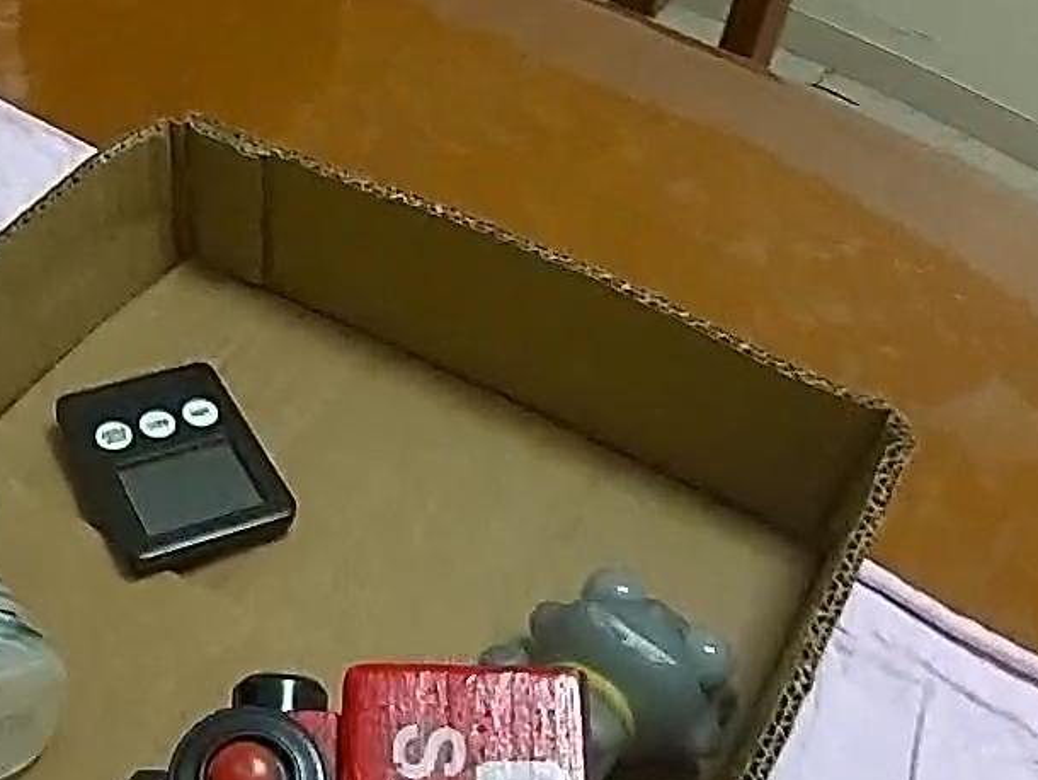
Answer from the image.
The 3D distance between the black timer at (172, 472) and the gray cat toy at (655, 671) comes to 150 mm.
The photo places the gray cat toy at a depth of 292 mm.
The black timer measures 55 mm across.
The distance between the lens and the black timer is 360 mm.
